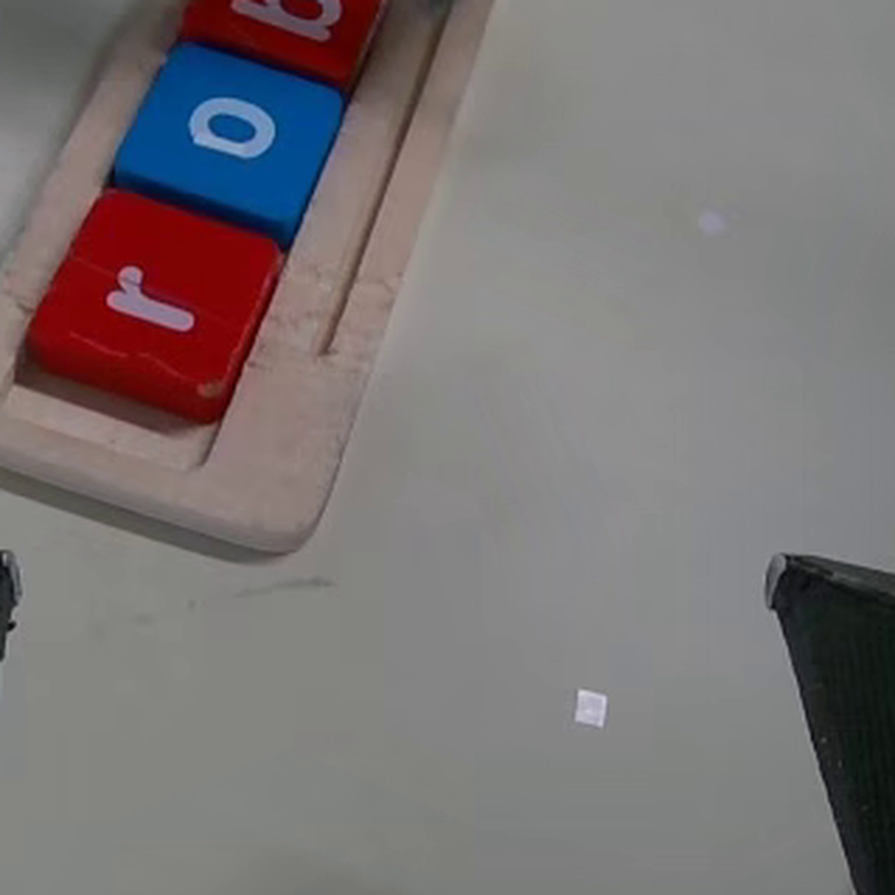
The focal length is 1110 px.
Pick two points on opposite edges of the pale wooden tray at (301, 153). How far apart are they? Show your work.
Physical span ≈ 6.1 cm
Edges: (96, 70), (426, 204)
Span in pixels = √((426 − 96)² + (204 − 70)²) = 356 px
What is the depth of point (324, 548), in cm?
16.2
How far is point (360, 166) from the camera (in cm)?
18.7
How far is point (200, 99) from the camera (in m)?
0.182
